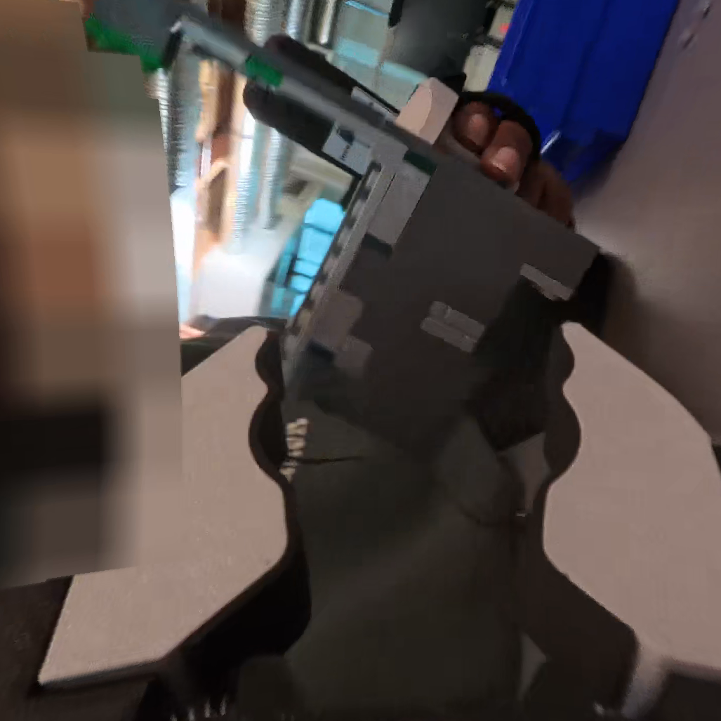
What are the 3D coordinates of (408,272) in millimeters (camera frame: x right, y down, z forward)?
(13, -22, 146)

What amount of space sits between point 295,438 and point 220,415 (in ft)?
0.939

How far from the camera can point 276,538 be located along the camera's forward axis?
0.076 meters

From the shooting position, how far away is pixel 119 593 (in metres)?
0.071

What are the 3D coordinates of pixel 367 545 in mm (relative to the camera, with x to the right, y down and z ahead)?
(6, 110, 333)

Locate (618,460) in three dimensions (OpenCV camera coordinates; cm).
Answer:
(4.0, 1.6, 8.3)

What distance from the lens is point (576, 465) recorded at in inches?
3.28

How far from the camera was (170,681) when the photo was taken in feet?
0.207

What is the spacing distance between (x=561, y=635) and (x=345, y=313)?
98mm

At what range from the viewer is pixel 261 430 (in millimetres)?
97

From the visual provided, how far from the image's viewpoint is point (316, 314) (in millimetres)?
150

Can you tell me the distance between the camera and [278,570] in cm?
7.2

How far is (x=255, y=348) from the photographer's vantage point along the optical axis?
11.8cm

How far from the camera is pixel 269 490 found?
0.084 m
